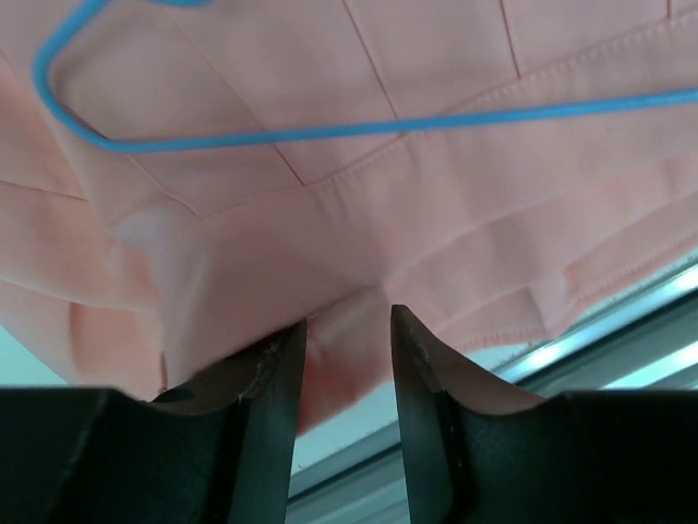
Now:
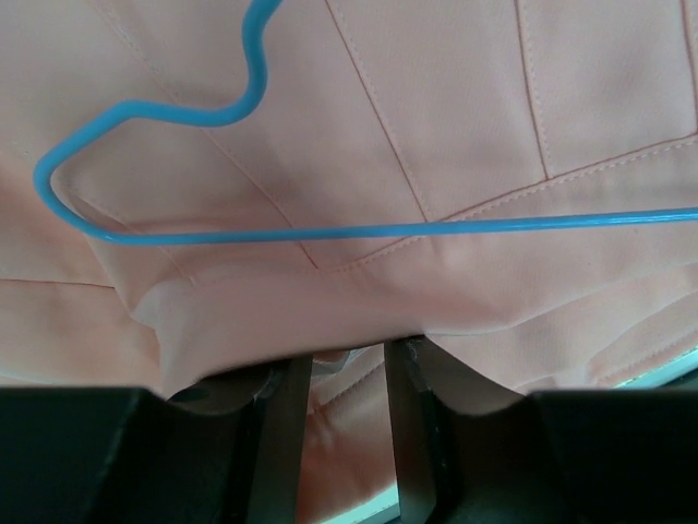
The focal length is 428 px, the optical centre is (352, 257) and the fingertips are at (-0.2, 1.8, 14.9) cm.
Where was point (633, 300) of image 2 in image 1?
[608, 204]
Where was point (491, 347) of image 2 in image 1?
[467, 255]
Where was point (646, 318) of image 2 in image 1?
[623, 227]
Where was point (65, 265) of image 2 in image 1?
[55, 171]
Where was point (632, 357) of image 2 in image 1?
[610, 273]
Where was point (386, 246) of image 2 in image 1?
[365, 156]
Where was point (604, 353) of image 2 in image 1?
[581, 265]
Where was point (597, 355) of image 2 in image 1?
[573, 266]
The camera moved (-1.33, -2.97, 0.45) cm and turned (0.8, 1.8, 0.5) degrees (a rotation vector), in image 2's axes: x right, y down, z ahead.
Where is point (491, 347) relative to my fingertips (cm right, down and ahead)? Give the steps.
In image 1: (467, 255)
Lens distortion: small
Corrected for the turn = (467, 255) rotated by (-0.8, -1.8, -0.5) degrees = (453, 260)
Disparity in y = 260 - 347 = -87 px
Pixels from centre = 260 - 257 = 3 px
Depth = (focal length * move down - pixels from centre * move ahead) / disparity = (428 * (-2.97) - 3 * 0.45) / (-87) = (-1271.16 - 1.35) / (-87) = -1272.51 / (-87) = 14.6 cm
Right of the camera = (x - centre x) * depth / focal length = (491 - 352) * 14.6 / 428 = 4.7 cm
Down from the camera = (y - centre y) * depth / focal length = (347 - 257) * 14.6 / 428 = 3.1 cm
From the fingertips = (right, down, depth) - fingertips = (4.7, 3.1, 14.6) - (-0.2, 1.8, 14.9) = (4.9, 1.3, -0.3) cm
If I closed now, would that point be between the fingertips? maybe
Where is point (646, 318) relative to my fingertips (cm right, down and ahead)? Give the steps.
In image 1: (623, 227)
Lens distortion: small
Corrected for the turn = (623, 227) rotated by (-0.8, -1.8, -0.5) degrees = (604, 231)
Disparity in y = 231 - 318 = -87 px
Pixels from centre = 231 - 257 = -26 px
Depth = (focal length * move down - pixels from centre * move ahead) / disparity = (428 * (-2.97) - (-26) * 0.45) / (-87) = (-1271.16 - (-11.7)) / (-87) = -1259.46 / (-87) = 14.5 cm
Right of the camera = (x - centre x) * depth / focal length = (646 - 352) * 14.5 / 428 = 10.0 cm
Down from the camera = (y - centre y) * depth / focal length = (318 - 257) * 14.5 / 428 = 2.1 cm
From the fingertips = (right, down, depth) - fingertips = (10.0, 2.1, 14.5) - (-0.2, 1.8, 14.9) = (10.2, 0.3, -0.4) cm
If I closed now, would that point be between the fingertips? no
